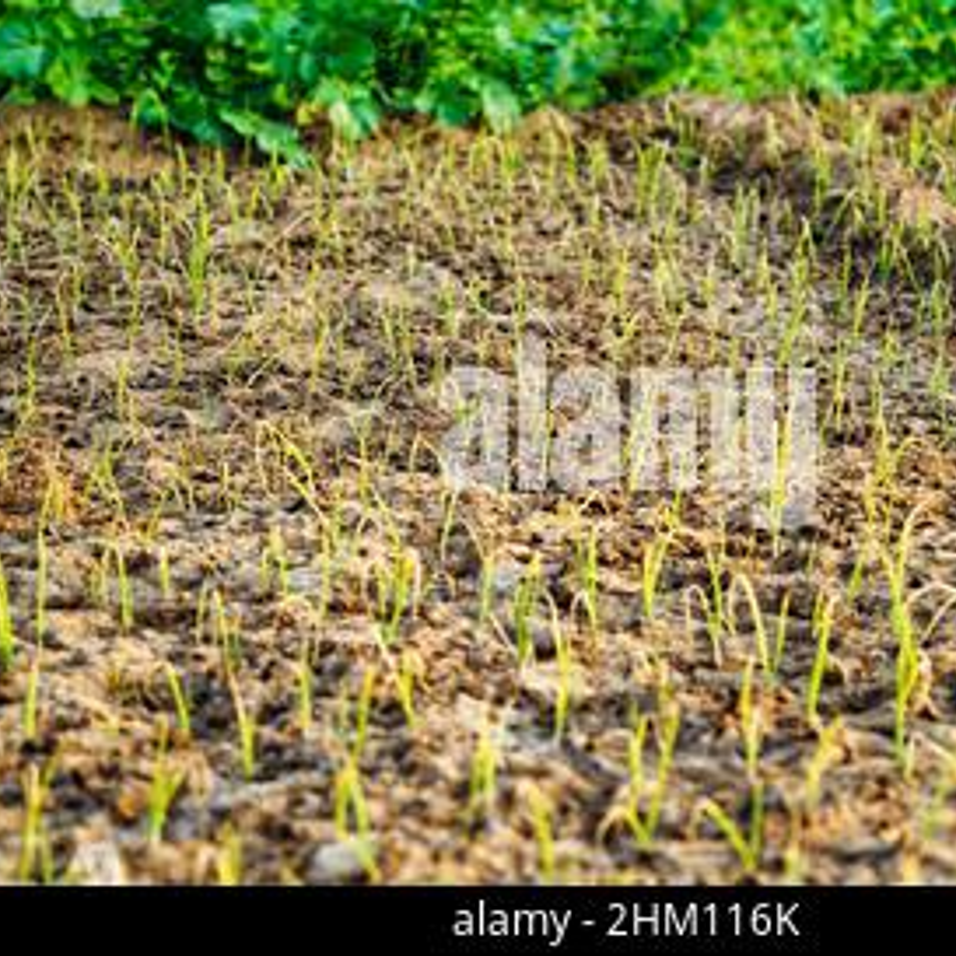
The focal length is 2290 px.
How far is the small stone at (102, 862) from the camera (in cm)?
272.3
